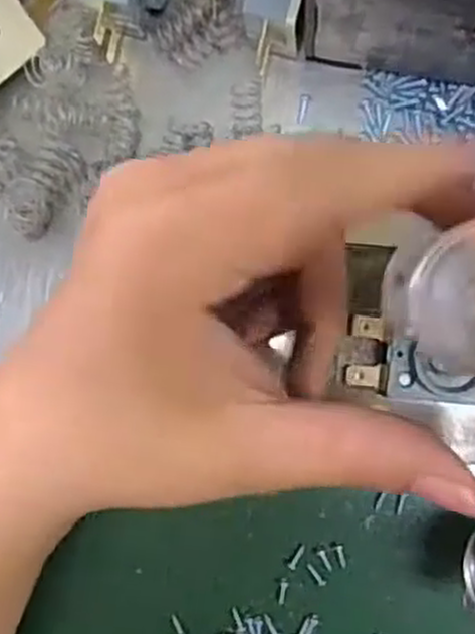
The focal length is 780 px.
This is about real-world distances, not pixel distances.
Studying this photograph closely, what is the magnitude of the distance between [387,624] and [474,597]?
1.94 inches

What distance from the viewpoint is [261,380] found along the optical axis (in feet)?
0.61

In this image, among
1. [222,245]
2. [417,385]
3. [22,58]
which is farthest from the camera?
[22,58]

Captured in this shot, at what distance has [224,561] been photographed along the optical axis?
0.29 m

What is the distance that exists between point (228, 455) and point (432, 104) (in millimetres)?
146

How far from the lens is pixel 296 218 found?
170mm

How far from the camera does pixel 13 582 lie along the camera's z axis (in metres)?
0.24

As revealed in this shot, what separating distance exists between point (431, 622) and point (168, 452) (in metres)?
0.15

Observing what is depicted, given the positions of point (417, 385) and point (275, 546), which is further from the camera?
point (275, 546)

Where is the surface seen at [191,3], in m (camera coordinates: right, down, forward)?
(-0.015, -0.101, 0.269)

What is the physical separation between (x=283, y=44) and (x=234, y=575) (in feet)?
0.61

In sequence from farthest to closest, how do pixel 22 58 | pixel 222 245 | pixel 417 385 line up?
pixel 22 58 → pixel 417 385 → pixel 222 245

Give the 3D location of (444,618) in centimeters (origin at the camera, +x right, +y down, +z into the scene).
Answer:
(7.7, 11.2, 28.0)

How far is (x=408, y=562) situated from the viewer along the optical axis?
281 mm

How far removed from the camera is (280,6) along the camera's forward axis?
0.25 metres

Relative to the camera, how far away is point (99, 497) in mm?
207

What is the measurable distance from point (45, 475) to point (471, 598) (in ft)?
0.46

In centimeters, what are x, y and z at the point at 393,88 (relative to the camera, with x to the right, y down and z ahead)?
(5.2, -7.5, 26.7)

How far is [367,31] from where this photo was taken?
9.45 inches

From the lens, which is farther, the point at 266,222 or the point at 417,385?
the point at 417,385

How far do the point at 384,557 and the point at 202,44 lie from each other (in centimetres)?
19.1

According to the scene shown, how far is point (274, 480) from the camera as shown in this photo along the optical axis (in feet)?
0.61
